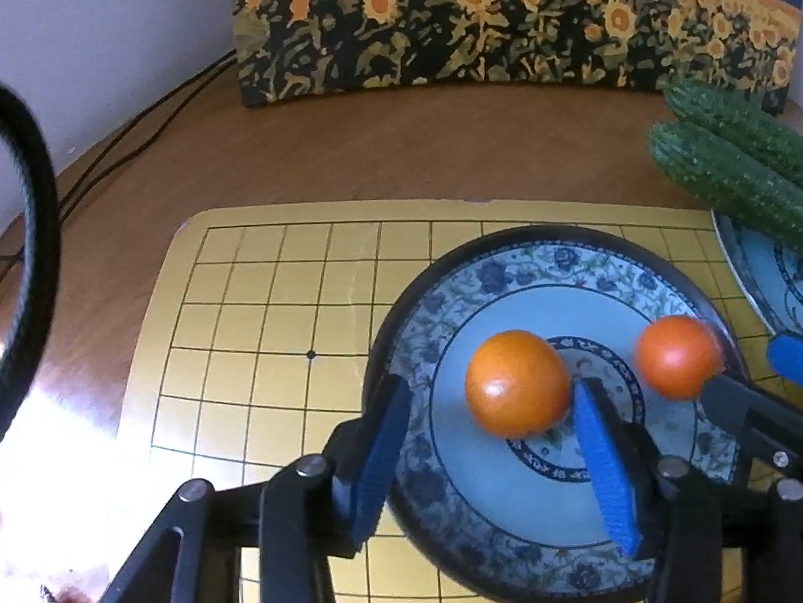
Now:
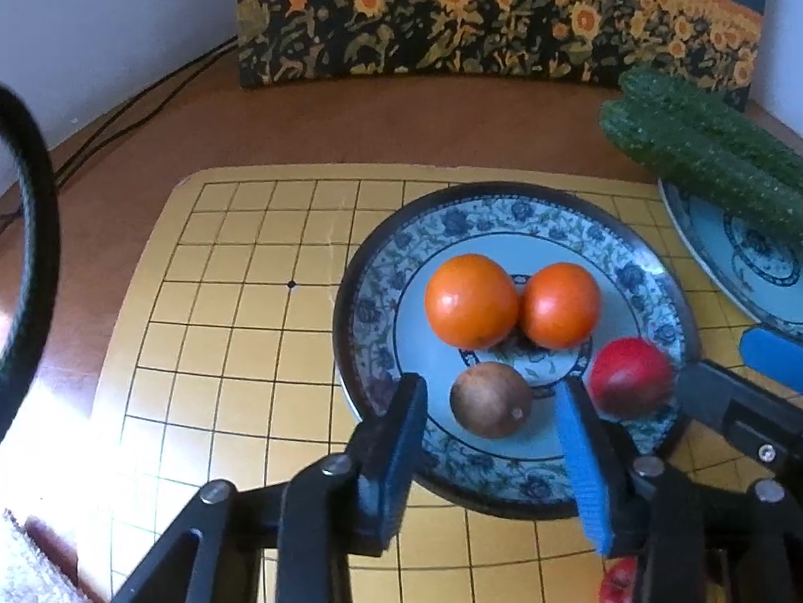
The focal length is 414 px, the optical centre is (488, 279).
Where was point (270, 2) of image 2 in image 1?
[269, 12]
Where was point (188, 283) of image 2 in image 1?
[198, 351]
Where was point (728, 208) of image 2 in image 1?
[782, 242]
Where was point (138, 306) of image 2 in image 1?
[147, 376]
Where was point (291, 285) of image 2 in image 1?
[311, 355]
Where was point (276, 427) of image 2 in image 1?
hidden
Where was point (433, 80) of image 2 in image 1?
[455, 91]
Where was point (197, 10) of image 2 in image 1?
[193, 23]
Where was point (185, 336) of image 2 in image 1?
[200, 414]
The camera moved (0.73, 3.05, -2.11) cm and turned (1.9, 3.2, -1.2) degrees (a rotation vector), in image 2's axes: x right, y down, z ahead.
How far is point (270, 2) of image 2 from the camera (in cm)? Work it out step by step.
In image 1: (269, 12)
Lens distortion: too large to triangulate
Depth by eye ≈ 22.1 cm
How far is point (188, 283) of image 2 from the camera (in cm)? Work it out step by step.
In image 1: (198, 351)
Lens distortion: too large to triangulate
Depth by eye ≈ 15.6 cm
